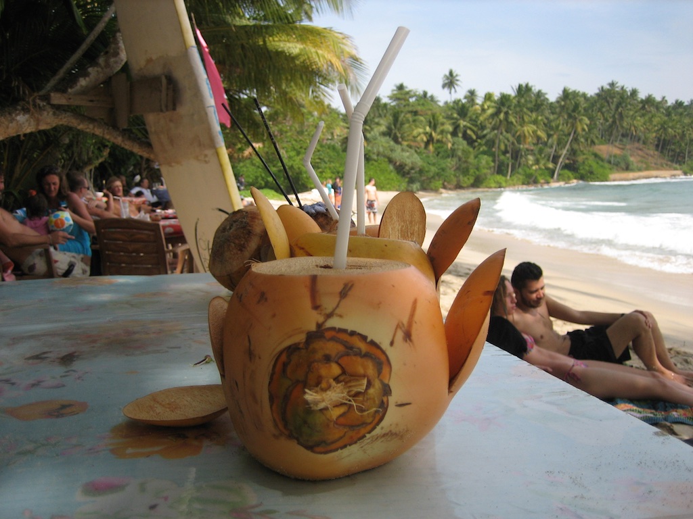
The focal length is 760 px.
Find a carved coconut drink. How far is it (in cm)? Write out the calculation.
Position in the image: (337, 363)
Opposite edges: (220, 373), (482, 344)
Span in the image = √((482 − 220)² + (373 − 344)²) = 264 px
Actual span ≈ 17.5 cm
Distance from the camera = focal length × actual span ÷ span in the image = 760 × 17.5 ÷ 264 = 50.4 cm
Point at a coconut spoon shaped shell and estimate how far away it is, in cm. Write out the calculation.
Position in the image: (178, 406)
Opposite edges: (122, 413), (225, 401)
Span in the image = √((225 − 122)² + (413 − 401)²) = 104 px
Actual span ≈ 8.3 cm
Distance from the camera = focal length × actual span ÷ span in the image = 760 × 8.3 ÷ 104 = 60.7 cm
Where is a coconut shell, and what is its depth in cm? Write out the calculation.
Position in the image: (237, 246)
Opposite edges: (221, 284), (254, 206)
Span in the image = √((254 − 221)² + (284 − 206)²) = 85 px
Actual span ≈ 8.3 cm
Distance from the camera = focal length × actual span ÷ span in the image = 760 × 8.3 ÷ 85 = 74.2 cm
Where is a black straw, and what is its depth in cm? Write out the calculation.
Position in the image: (278, 151)
Opposite edges: (254, 97), (301, 208)
Span in the image = √((301 − 254)² + (208 − 97)²) = 121 px
Actual span ≈ 12.0 cm
Distance from the camera = focal length × actual span ÷ span in the image = 760 × 12.0 ÷ 121 = 75.4 cm
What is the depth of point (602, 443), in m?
0.586
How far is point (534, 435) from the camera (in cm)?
59.9
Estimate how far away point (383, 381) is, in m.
0.502
